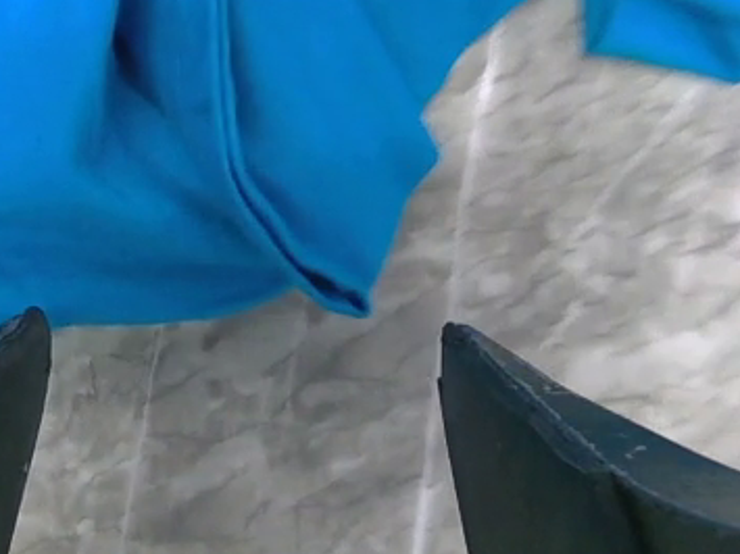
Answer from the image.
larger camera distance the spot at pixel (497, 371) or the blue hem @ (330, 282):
blue hem @ (330, 282)
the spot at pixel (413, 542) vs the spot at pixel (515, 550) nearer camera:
spot at pixel (515, 550)
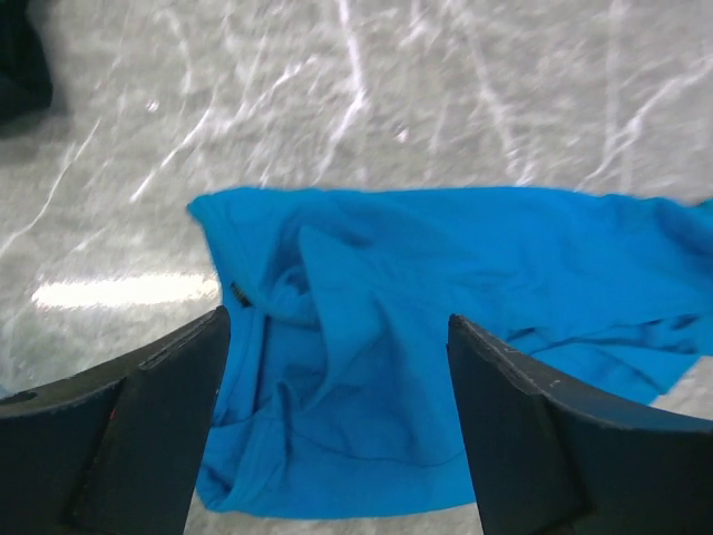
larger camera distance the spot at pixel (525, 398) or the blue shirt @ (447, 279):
blue shirt @ (447, 279)
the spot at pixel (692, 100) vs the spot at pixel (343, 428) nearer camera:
spot at pixel (343, 428)
